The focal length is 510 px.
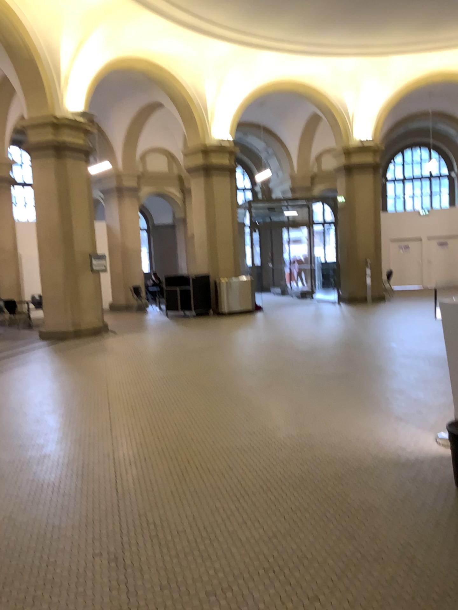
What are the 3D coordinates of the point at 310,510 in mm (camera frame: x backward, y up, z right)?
(-3068, -1244, 482)

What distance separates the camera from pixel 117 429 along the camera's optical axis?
15.4 feet

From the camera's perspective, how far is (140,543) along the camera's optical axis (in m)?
2.81

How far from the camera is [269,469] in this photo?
3.68 metres

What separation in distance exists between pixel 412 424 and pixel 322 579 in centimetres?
234

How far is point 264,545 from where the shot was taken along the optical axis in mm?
2727

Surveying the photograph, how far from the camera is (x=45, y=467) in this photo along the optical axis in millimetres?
3951

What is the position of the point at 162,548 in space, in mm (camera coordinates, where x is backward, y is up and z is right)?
(-2754, -1323, -366)

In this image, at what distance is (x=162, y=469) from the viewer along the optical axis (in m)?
3.79

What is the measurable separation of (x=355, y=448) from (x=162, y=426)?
1759 mm

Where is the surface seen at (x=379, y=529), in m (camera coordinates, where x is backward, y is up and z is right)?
(-2.82, -1.25, 0.82)

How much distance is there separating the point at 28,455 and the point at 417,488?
301cm

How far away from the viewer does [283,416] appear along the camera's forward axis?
479 cm

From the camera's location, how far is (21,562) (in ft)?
8.85

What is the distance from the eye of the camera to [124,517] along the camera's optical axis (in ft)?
10.2
